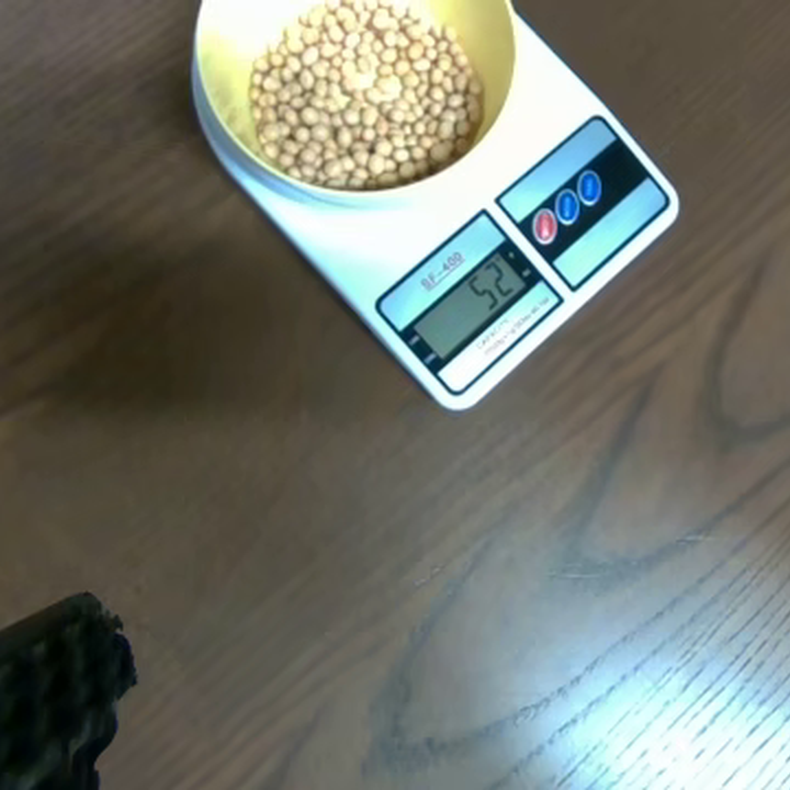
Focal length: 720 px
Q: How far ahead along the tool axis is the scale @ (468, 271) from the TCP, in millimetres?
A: 241 mm
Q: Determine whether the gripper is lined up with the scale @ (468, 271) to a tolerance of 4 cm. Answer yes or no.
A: Yes
